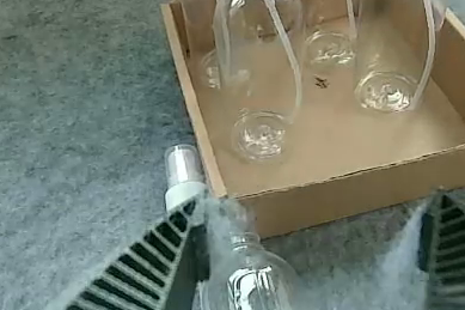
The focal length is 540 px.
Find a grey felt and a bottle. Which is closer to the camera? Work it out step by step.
Grey felt: at (20, 109), depth ≈ 32.8 cm
Bottle: at (259, 18), depth ≈ 22.9 cm
Comparison: 22.9 < 32.8
Closer to the camera: bottle
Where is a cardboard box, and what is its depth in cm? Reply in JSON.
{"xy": [355, 147], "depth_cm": 29.0}
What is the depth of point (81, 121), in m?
0.319
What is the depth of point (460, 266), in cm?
9.6
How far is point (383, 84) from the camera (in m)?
0.311
